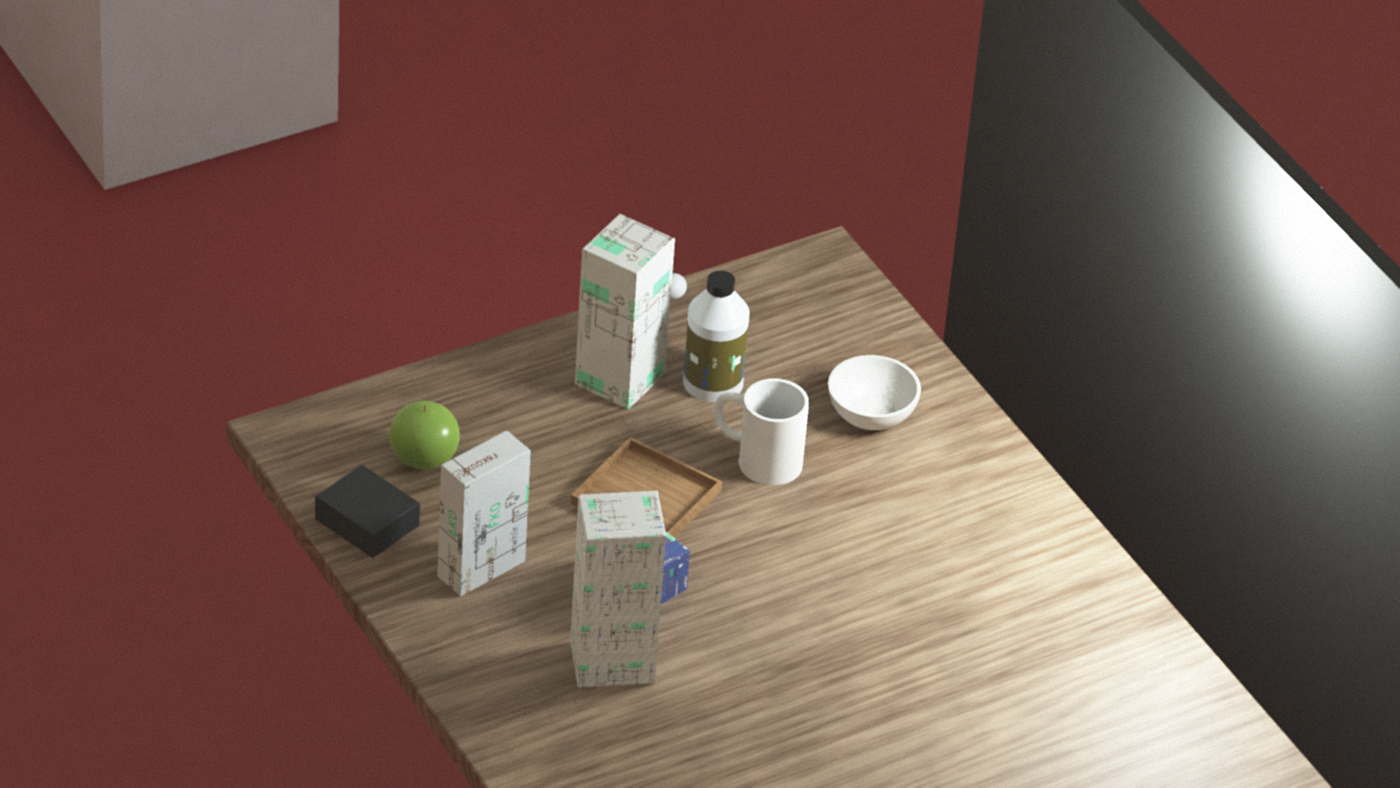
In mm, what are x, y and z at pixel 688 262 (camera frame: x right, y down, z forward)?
(-16, -182, 7034)

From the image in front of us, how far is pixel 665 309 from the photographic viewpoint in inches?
214.24

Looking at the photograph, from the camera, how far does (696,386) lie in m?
5.476

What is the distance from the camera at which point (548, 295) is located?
274.18 inches

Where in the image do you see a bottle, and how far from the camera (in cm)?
[716,339], 542.3 cm

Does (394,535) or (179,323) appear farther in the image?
(179,323)

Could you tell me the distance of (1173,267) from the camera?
5.421 metres

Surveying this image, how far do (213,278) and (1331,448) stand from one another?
2.170m

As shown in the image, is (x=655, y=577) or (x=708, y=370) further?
(x=708, y=370)

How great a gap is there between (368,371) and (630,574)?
6.000 ft

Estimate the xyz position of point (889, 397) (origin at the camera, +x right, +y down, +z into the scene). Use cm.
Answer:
(20.5, 0.4, 549.5)

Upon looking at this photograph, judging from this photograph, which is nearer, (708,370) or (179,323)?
(708,370)

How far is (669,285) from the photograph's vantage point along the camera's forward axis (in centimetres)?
542.5

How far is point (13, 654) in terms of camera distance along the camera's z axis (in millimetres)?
6386

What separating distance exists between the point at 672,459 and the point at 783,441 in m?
0.126

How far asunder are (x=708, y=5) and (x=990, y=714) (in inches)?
98.71

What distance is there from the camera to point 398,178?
23.405ft

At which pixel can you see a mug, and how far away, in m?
[768,430], 5.338 m

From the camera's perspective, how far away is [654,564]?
16.546ft
